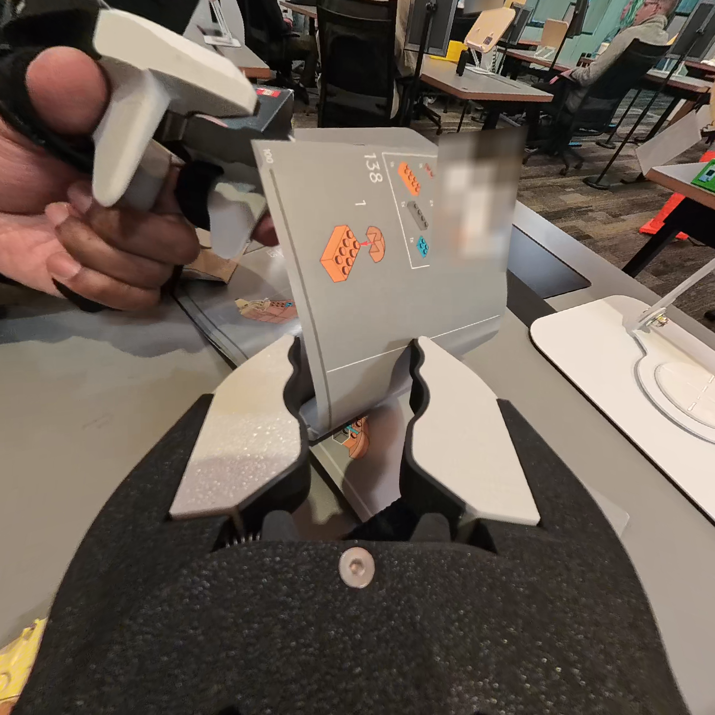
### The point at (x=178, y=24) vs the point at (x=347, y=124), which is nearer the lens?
That would be the point at (x=178, y=24).

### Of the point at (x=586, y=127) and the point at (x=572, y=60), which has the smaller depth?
The closer one is the point at (x=586, y=127).

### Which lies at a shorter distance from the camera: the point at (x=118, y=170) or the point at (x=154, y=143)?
It looks like the point at (x=118, y=170) is nearer.

